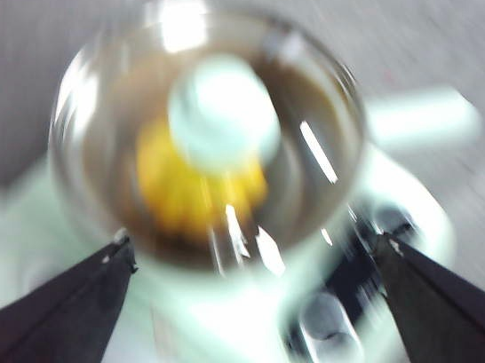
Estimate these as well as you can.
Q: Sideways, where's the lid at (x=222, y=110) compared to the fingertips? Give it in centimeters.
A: Left: 1.4 centimeters.
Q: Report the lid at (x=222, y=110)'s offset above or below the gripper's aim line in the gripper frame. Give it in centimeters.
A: Up: 2.9 centimeters.
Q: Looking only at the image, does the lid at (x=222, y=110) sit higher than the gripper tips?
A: Yes.
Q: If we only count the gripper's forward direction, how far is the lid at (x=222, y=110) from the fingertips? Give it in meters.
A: 0.053 meters.
